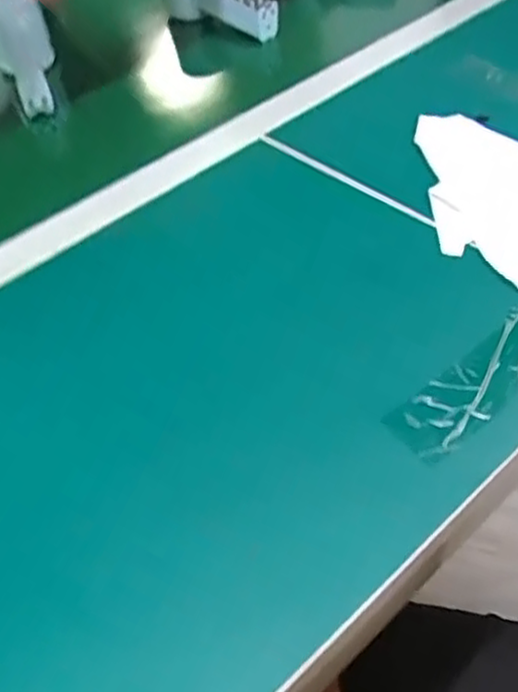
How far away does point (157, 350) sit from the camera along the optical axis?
0.59 meters

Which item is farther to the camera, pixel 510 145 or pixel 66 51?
pixel 66 51

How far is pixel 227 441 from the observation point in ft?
1.95

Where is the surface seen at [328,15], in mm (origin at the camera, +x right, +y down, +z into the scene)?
(94, -433, 984)

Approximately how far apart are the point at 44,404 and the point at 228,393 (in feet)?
0.48

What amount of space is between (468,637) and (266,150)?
0.43 m

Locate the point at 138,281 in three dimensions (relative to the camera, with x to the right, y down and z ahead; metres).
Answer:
(-0.096, -0.050, 0.583)

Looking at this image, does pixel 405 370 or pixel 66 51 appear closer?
pixel 405 370

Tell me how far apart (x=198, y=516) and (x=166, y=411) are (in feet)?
0.30

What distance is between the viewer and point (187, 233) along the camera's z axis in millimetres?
607

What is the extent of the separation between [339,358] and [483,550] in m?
0.20

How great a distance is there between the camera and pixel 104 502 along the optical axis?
57.6 centimetres

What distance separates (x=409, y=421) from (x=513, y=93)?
0.45 m

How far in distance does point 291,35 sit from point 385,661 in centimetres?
88.0

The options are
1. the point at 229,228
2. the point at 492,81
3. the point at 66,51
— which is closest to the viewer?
the point at 229,228

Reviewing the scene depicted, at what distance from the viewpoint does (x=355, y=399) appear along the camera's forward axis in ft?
1.86

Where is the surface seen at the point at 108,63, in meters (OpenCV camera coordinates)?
(-0.202, -0.380, 1.028)

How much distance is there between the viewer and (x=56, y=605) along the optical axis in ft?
1.77

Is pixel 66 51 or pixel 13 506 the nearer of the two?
pixel 13 506

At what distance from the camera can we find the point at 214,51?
847 mm

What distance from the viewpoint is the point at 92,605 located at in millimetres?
549

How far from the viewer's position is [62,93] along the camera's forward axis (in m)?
0.82

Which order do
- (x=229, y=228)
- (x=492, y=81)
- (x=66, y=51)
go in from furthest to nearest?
(x=66, y=51), (x=492, y=81), (x=229, y=228)
